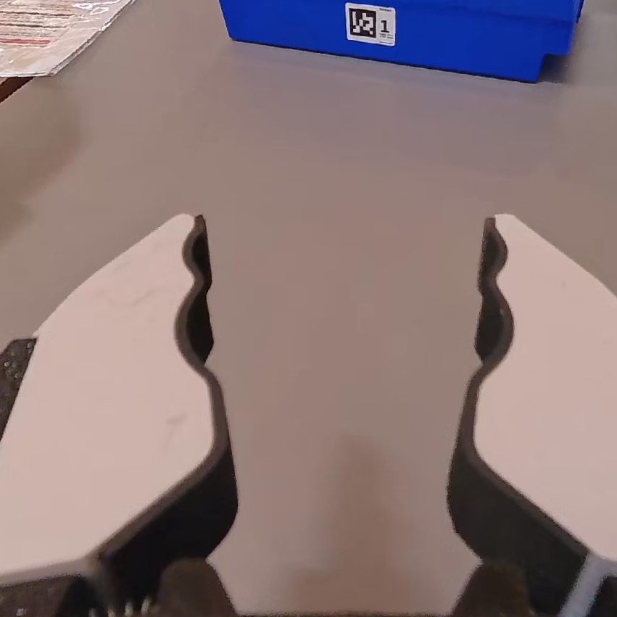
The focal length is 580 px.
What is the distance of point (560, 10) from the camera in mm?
369

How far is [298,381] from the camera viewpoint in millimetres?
271

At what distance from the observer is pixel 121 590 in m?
0.07

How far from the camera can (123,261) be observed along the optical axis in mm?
109

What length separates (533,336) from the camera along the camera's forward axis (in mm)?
88

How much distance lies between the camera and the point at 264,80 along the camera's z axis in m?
0.45

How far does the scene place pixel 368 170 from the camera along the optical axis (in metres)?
0.37

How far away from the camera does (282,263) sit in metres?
0.32

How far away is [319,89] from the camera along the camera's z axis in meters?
0.44
